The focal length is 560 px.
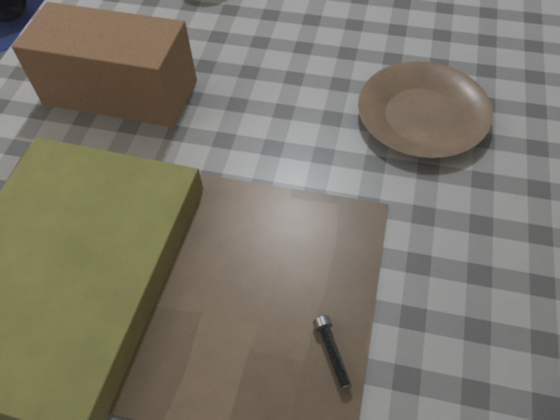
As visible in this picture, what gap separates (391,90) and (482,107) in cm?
10.1

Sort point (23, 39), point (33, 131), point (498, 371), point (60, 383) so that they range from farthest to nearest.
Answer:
point (33, 131), point (23, 39), point (498, 371), point (60, 383)

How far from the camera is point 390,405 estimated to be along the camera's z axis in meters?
0.45

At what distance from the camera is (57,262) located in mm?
496

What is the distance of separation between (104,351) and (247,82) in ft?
1.18

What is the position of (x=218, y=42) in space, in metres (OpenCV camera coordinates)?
(-0.079, -0.213, 0.711)

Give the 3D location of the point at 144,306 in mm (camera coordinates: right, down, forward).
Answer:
(-117, 84, 485)

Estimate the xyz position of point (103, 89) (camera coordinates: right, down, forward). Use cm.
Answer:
(-19.1, -13.0, 60.7)

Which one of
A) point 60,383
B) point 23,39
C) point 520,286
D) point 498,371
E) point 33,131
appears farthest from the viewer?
point 33,131

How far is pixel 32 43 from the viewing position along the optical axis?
1.929 feet

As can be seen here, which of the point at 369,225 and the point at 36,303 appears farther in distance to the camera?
the point at 369,225

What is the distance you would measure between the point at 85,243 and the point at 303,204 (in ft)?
0.69

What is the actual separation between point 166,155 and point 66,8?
0.654 feet

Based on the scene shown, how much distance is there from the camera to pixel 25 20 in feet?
6.32

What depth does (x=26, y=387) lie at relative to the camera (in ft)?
1.43

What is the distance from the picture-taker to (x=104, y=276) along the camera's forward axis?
487 millimetres

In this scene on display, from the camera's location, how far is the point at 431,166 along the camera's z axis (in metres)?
0.59

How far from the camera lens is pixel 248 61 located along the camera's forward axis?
689mm

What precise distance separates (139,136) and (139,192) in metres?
0.11

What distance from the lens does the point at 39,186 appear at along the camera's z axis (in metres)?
0.55

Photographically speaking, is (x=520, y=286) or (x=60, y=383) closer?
(x=60, y=383)

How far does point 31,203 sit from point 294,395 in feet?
1.00

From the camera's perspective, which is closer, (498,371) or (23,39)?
(498,371)
